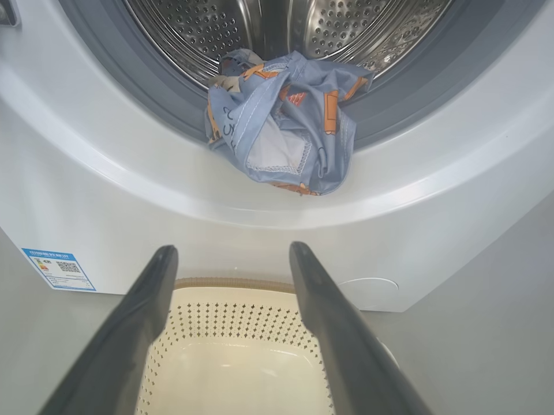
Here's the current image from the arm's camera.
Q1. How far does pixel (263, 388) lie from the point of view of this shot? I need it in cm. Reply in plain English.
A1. In camera coordinates, pixel (263, 388) has a depth of 37.8 cm.

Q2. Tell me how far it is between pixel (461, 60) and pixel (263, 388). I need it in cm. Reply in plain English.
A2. As the crow flies, pixel (461, 60) to pixel (263, 388) is 41.4 cm.

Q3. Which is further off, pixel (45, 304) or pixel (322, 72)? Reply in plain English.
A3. Of pixel (45, 304) and pixel (322, 72), the one sitting further away is pixel (45, 304).

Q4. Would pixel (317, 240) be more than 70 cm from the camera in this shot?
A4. No

